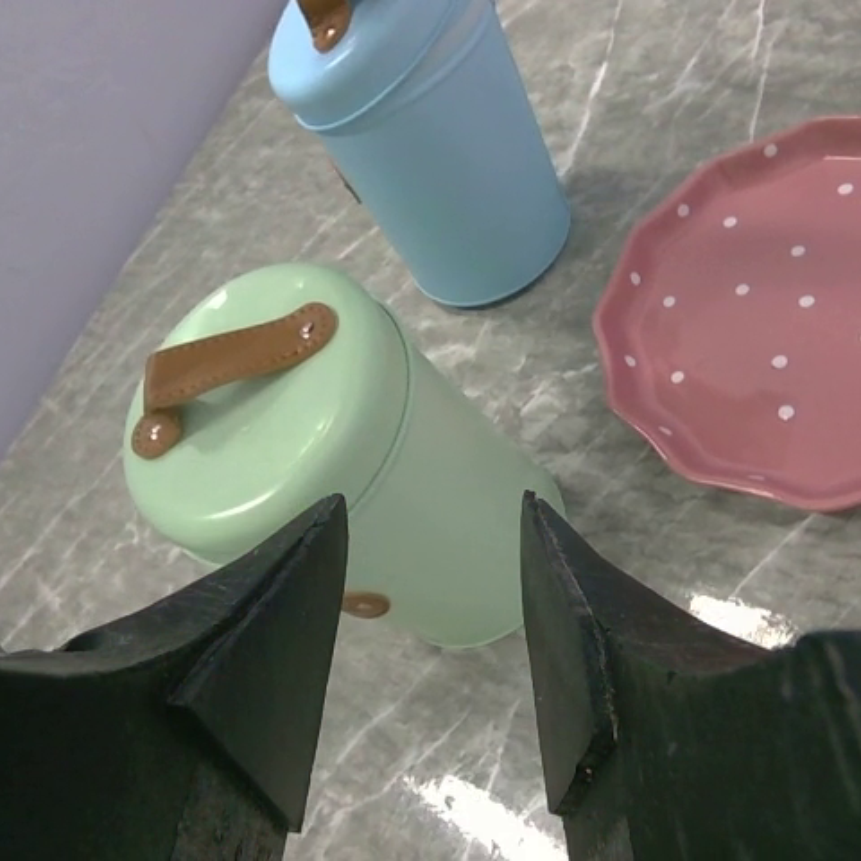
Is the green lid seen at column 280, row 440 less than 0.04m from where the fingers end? no
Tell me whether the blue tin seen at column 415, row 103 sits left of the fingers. yes
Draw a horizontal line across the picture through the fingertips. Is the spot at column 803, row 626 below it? yes
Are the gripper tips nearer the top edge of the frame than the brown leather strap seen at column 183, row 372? no
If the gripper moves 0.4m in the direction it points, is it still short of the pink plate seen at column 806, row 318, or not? no
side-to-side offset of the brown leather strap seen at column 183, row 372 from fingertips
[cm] 8.0cm to the left
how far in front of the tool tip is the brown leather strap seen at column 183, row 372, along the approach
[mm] 72mm
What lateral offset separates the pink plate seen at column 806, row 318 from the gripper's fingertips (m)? 0.159m to the right
